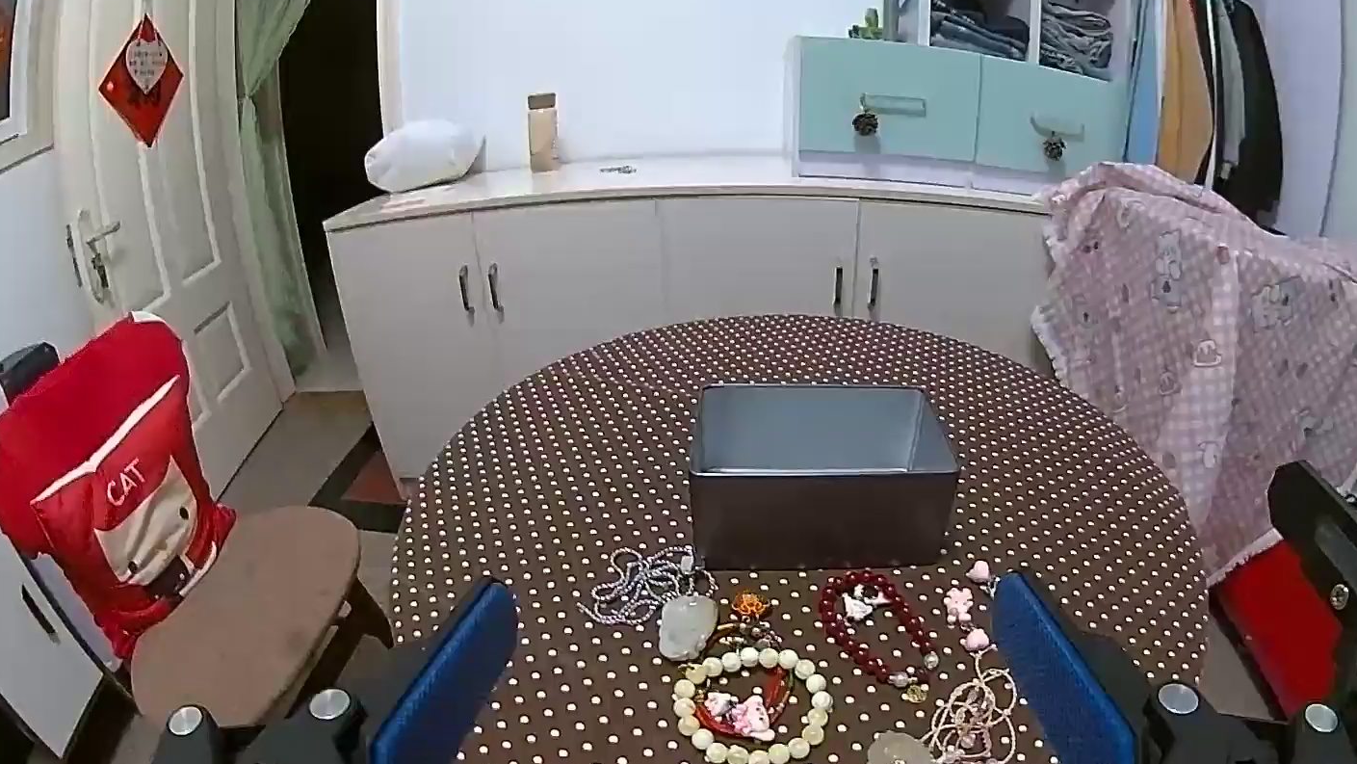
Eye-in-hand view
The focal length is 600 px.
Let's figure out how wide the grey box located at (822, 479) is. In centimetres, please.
Approx. 13.7 cm.

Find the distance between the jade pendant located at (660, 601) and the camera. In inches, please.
Approx. 11.9 in.

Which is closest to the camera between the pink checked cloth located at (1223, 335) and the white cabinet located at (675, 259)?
The pink checked cloth.

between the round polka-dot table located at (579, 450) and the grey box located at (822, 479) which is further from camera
The round polka-dot table.

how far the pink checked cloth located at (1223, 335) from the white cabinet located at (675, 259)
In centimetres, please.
Approx. 94.9 cm.

